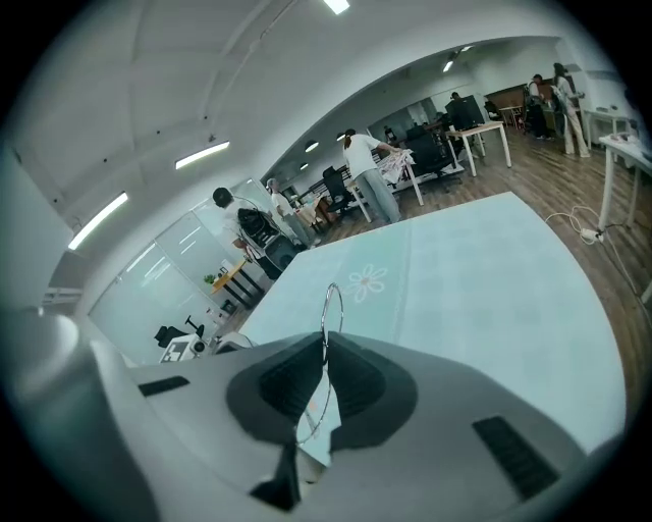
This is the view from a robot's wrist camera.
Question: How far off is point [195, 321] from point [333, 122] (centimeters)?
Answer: 584

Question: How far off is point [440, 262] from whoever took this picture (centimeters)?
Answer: 35

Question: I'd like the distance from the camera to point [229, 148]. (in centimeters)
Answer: 313

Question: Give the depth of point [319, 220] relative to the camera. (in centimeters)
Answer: 329

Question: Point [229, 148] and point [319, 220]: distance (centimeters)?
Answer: 313

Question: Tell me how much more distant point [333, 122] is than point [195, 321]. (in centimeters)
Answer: 107

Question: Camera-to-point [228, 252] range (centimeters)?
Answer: 314

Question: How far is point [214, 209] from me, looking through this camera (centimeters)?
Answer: 304

